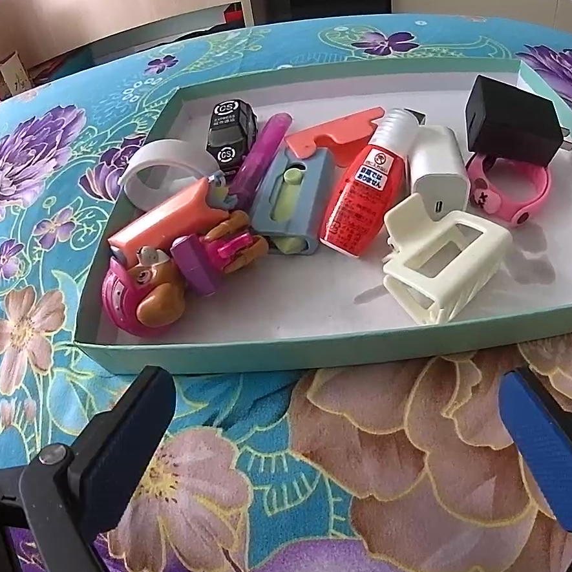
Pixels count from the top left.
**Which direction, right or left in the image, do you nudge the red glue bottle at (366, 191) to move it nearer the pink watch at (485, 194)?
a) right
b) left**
a) right

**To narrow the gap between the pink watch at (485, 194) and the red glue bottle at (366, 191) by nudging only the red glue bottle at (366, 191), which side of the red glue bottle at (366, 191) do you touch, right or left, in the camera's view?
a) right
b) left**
b) left

